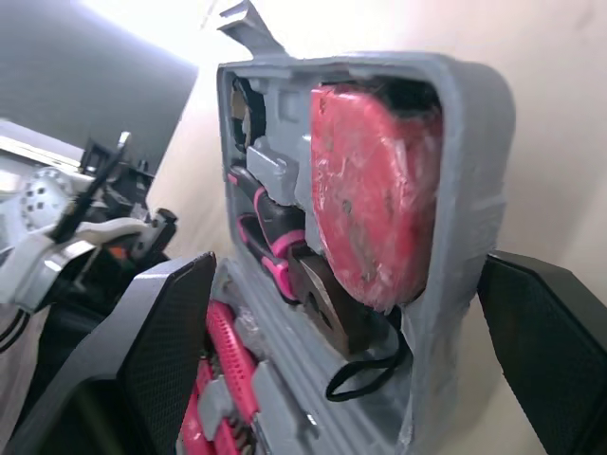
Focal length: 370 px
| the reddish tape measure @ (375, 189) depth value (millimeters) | 83 |
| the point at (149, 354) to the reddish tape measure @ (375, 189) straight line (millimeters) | 56 |
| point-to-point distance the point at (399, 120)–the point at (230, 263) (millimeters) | 197 |
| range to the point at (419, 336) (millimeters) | 87 |
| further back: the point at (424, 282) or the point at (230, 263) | point at (230, 263) |
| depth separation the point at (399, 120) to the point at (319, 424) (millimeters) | 73 |
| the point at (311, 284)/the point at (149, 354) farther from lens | point at (311, 284) |
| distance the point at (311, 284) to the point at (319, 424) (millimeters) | 59 |
